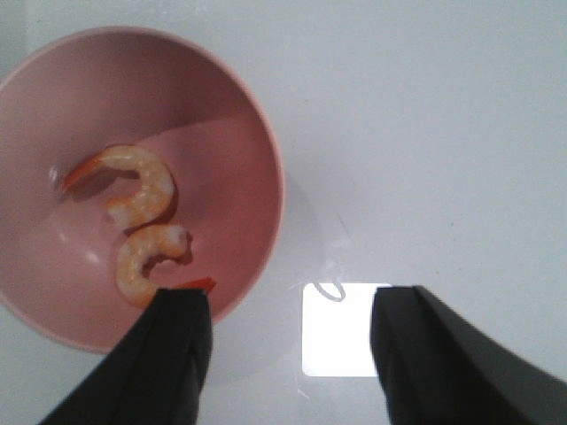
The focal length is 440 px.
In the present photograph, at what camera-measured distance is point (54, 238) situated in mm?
217

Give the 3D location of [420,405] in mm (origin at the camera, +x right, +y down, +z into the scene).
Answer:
(24, 35, 75)

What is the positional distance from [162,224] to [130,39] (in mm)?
93

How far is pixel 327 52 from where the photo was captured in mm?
246

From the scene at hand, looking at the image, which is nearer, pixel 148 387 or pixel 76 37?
pixel 148 387

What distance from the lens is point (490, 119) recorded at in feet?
0.817

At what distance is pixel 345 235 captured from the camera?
247 mm

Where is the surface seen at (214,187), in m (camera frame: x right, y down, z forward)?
(-0.035, -0.008, 0.231)

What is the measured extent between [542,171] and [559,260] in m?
0.052

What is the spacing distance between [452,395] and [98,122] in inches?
7.99

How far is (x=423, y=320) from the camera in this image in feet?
0.316

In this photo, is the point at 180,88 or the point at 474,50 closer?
the point at 180,88

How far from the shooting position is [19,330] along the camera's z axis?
24.3 centimetres

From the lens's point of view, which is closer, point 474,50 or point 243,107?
point 243,107

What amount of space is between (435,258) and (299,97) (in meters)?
0.119

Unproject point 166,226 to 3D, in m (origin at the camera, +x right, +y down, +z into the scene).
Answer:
(-0.059, 0.013, 0.227)

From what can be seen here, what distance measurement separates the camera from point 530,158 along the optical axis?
0.250 meters

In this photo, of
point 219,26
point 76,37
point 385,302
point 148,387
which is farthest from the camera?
point 219,26

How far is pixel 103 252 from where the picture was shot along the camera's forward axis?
229 mm

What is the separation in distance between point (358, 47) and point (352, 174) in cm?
7.2

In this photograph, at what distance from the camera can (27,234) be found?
0.676 feet

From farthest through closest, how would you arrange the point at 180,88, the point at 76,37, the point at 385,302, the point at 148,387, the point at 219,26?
the point at 219,26 → the point at 180,88 → the point at 76,37 → the point at 385,302 → the point at 148,387

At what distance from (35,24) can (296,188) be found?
16.9cm
